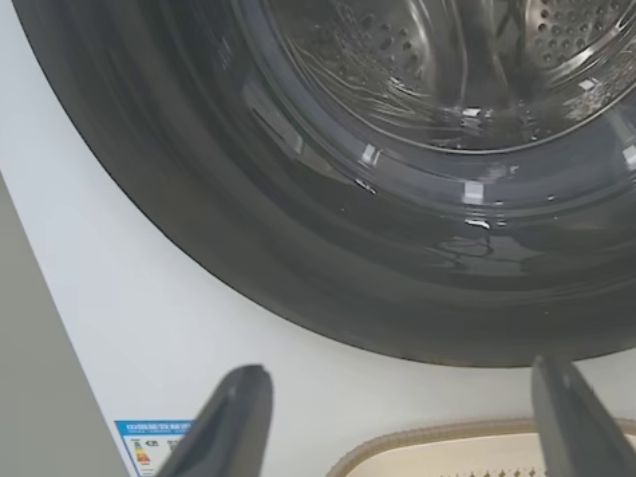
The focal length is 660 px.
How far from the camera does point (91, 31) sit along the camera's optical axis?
32.0 cm

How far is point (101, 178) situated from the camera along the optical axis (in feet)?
1.309

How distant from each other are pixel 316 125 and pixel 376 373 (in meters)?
0.191

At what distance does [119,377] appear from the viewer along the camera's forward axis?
0.493 meters

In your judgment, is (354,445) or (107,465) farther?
(107,465)

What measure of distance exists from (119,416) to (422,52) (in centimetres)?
34.3

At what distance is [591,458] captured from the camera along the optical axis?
3.21 inches

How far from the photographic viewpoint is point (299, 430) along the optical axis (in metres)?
0.515

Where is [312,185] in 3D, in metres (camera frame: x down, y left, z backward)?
(-0.029, 0.003, -0.377)

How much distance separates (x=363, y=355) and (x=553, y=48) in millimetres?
239

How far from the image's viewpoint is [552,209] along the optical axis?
38.9cm

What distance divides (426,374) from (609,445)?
1.311 feet

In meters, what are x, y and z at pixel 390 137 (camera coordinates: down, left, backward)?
(-0.061, -0.044, -0.405)

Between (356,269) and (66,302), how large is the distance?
197 millimetres

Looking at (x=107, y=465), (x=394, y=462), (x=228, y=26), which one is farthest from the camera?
(x=107, y=465)

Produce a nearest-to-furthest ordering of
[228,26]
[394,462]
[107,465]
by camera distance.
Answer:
[228,26] < [394,462] < [107,465]

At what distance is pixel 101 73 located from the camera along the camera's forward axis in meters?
0.330

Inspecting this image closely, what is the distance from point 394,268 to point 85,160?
183 millimetres

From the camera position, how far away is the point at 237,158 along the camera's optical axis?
0.361 m

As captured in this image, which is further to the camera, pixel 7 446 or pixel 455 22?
pixel 7 446

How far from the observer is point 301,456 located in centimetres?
53.3

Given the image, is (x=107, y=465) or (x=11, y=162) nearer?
(x=11, y=162)

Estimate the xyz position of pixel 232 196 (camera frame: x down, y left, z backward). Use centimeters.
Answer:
(-2.2, 4.5, -36.7)
